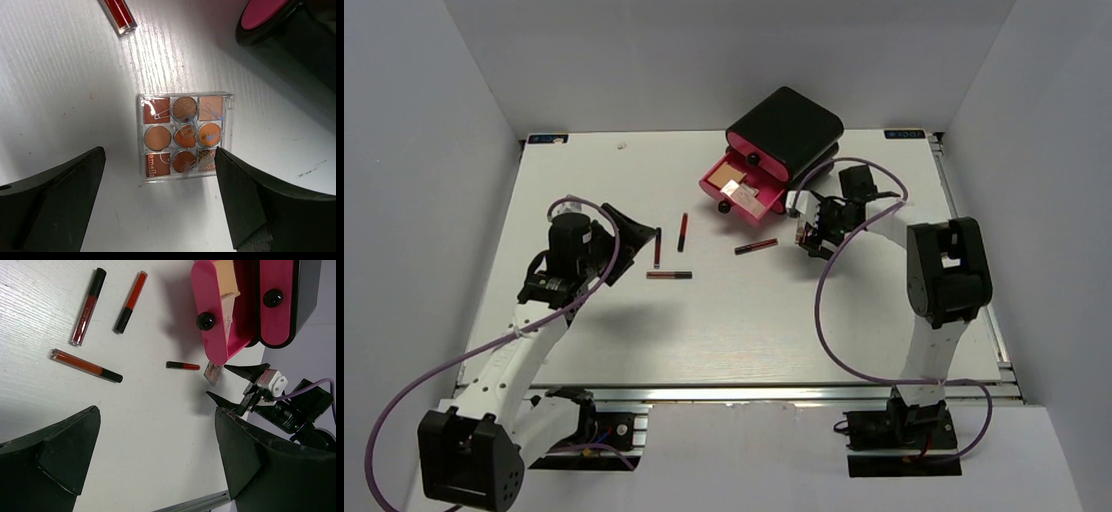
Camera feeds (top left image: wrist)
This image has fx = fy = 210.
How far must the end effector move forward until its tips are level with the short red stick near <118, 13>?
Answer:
about 5.3 cm
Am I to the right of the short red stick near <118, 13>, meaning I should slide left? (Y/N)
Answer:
Y
